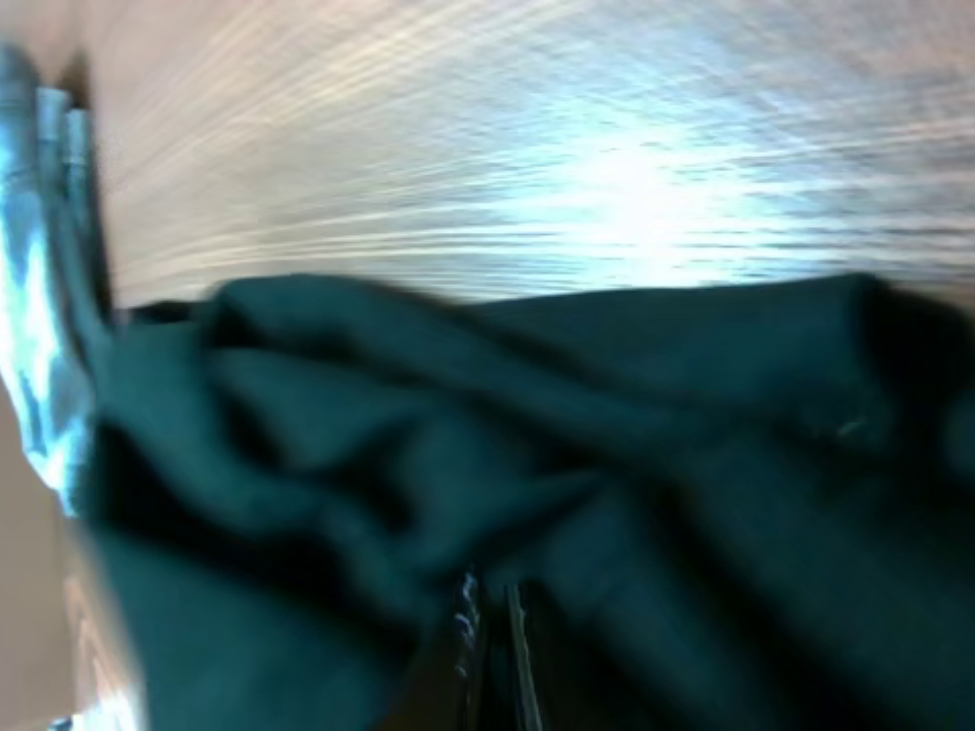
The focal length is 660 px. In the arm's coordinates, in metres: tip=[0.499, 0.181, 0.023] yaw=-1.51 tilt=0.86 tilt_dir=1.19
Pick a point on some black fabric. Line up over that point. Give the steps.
Black fabric: pixel (718, 455)
Spot straight below the gripper: (577, 576)
Gap right in the picture ≈ 0.019 m
Gap up in the picture ≈ 0.023 m
Picture right, in the arm's axes = (cos(yaw), sin(yaw)) = (cos(-1.51), sin(-1.51)) = (0.061, -0.998)
Picture up, in the arm's axes = (-sin(yaw), cos(yaw)) = (0.998, 0.061)
Move = gap right * picture right + gap up * picture up = 0.019 * (0.061, -0.998) + 0.023 * (0.998, 0.061) = (0.024, -0.018) m
Target = tip + move = (0.499, 0.181) + (0.024, -0.018) = (0.523, 0.163) m
Distance to move = sqrt(0.024^2 + (-0.018)^2) = 0.030 m
Lined up to begin with (within 0.02 m)? 0.030 >= 0.02, so no
